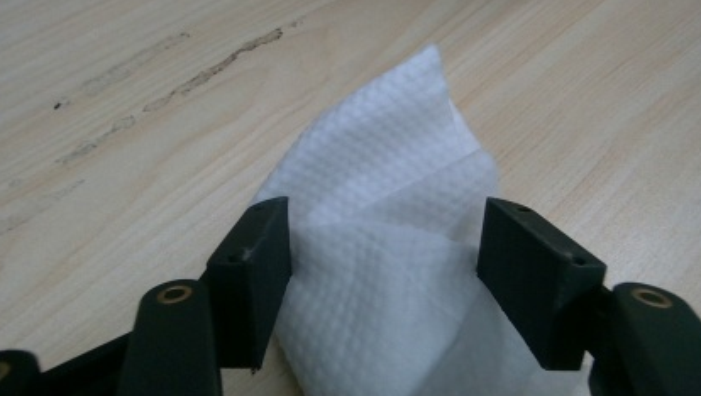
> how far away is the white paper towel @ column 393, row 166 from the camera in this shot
9.9 centimeters.
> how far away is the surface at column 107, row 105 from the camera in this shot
13.6 centimeters.
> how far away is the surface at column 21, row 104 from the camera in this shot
13.7 centimeters.
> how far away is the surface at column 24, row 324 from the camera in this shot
10.5 centimeters.
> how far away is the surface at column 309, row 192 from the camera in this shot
9.7 centimeters.
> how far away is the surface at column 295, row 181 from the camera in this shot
9.7 centimeters.
